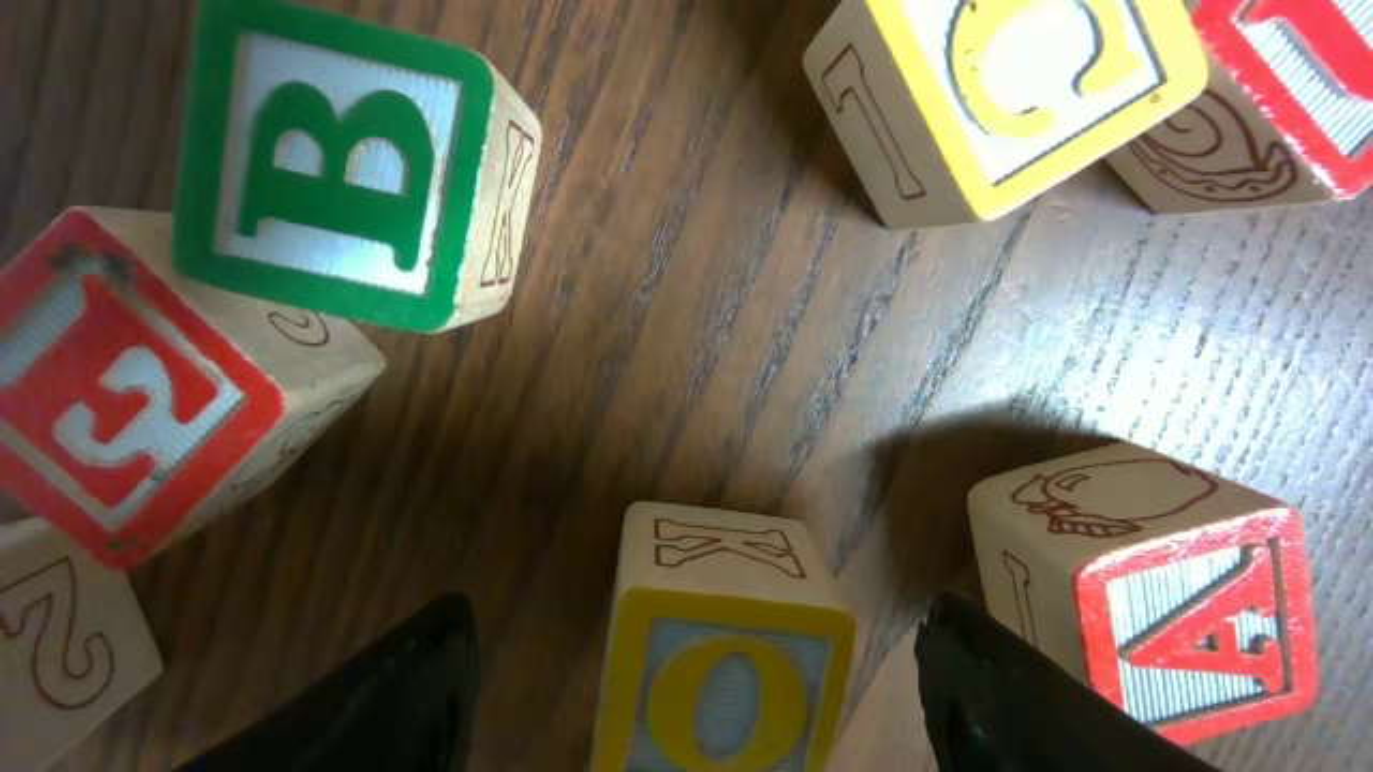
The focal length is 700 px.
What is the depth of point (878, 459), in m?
0.112
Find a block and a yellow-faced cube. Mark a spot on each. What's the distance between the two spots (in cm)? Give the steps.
Block: at (365, 140), depth ≈ 7.1 cm
Yellow-faced cube: at (983, 93), depth ≈ 7.3 cm
Offset across the image ≈ 6.5 cm
Depth offset = 7.3 - 7.1 = 0.2 cm
Total distance = √(offset across the image² + depth offset²) = √(6.5² + 0.2²) = 6.5 cm
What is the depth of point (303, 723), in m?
0.063
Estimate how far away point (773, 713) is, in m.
0.085
